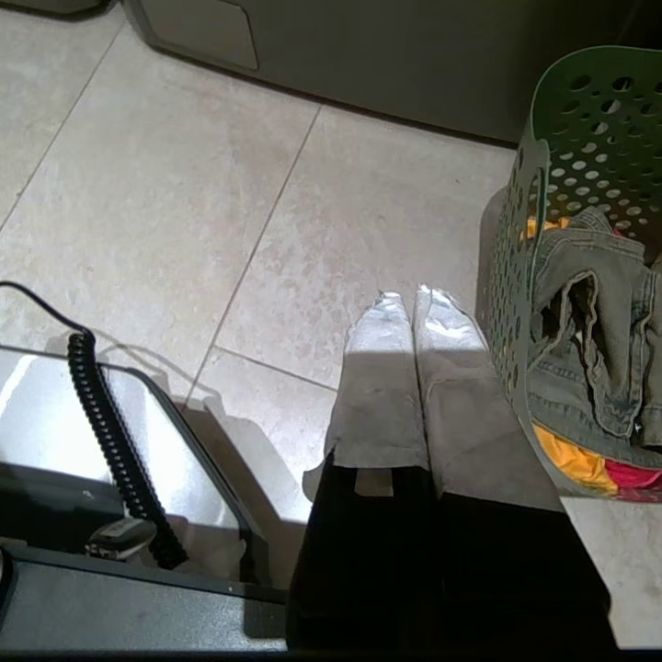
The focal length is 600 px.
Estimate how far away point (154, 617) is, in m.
0.24
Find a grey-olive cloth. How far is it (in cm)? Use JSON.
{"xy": [622, 369], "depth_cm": 63.8}
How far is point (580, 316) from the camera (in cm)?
63.4
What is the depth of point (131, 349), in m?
0.76
